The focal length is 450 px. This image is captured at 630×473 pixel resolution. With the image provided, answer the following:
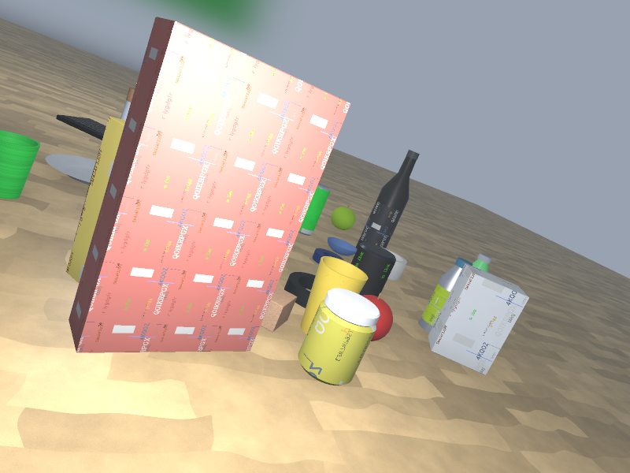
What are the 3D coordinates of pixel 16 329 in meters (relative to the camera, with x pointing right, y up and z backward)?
(-0.286, -0.088, -0.435)

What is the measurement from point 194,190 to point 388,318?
0.388 m

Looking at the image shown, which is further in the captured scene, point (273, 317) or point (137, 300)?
point (273, 317)

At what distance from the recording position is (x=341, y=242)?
46.91 inches

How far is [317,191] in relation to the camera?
3.784 ft

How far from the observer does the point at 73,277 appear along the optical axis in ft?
1.822

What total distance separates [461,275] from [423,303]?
0.813 feet

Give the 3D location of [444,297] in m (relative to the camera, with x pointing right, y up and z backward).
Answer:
(0.243, -0.114, -0.851)

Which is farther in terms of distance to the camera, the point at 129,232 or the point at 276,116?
the point at 276,116

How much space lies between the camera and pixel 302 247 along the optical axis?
1067 mm

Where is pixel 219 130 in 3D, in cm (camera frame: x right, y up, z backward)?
(-8.8, 9.7, -41.8)

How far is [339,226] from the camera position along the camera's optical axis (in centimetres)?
139.3

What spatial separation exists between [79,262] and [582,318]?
1652mm

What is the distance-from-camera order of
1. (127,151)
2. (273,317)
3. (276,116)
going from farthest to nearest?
(273,317)
(276,116)
(127,151)

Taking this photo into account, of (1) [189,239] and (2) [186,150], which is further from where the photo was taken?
(1) [189,239]

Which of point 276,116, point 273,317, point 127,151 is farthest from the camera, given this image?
point 273,317

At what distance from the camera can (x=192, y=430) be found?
1.318 feet

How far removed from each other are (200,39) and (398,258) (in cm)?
87.3

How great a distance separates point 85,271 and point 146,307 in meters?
0.070

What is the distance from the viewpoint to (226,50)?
0.391m

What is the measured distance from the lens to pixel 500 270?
74.94 inches

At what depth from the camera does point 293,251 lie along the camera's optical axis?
1.010 meters

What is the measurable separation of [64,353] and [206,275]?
149 millimetres
